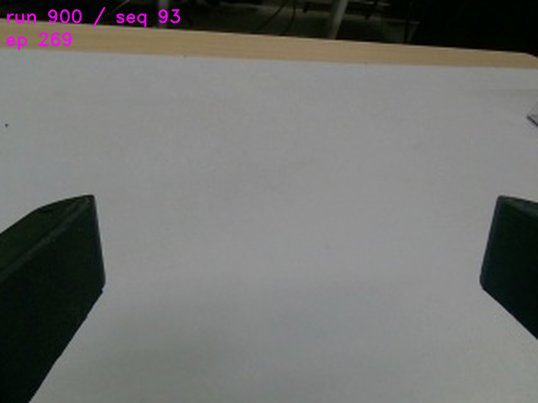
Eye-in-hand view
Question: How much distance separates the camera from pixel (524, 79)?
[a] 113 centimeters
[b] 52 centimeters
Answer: b

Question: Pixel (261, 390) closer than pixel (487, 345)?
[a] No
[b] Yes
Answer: b

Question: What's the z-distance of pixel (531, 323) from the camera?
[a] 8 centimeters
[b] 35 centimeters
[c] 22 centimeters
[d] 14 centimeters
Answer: a

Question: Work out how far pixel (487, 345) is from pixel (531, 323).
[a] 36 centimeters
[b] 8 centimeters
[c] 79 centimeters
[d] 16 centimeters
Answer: d

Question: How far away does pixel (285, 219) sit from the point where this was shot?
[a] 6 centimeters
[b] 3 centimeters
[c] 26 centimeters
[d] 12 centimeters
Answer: c

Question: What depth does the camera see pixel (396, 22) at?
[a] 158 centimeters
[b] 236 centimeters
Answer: b

